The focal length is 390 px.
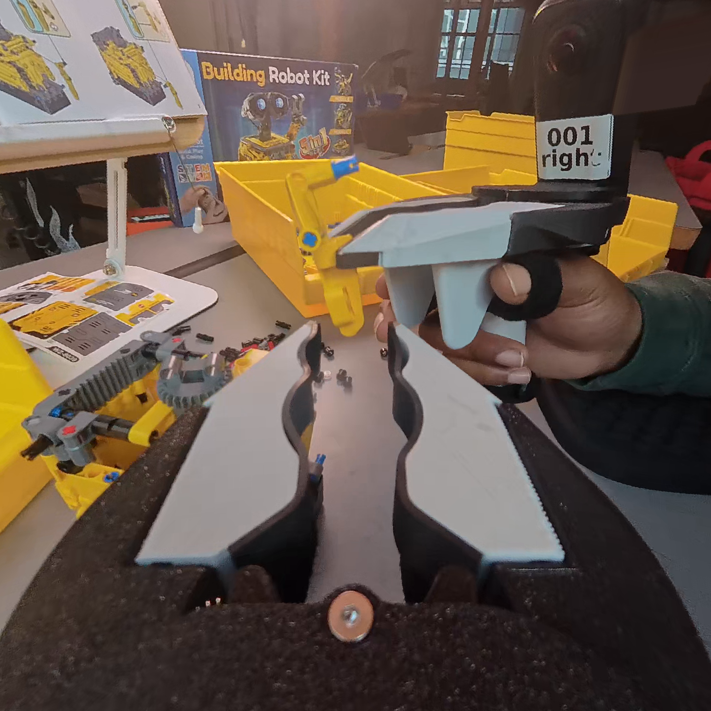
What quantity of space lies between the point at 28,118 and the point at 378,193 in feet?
1.325

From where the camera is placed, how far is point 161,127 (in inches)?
13.40

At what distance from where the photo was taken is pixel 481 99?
13.759 feet

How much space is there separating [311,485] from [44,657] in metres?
0.167

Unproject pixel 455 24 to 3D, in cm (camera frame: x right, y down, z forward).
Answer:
(93.5, -306.1, 373.7)

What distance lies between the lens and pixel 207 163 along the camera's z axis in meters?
0.602

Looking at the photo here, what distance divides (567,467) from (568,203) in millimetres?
136

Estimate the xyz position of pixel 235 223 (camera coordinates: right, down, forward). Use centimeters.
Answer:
(-16.5, -18.1, 55.5)

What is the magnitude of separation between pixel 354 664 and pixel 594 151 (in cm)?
24.1

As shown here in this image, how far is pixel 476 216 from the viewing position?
14.3 cm

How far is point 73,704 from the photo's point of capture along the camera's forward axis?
44 millimetres

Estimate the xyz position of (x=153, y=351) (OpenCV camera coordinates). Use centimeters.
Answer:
(-9.8, -0.1, 19.2)

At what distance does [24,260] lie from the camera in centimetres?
207.7

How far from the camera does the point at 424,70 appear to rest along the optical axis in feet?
11.504

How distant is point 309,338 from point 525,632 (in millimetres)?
92

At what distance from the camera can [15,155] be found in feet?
0.875

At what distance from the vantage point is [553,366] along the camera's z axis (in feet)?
0.762
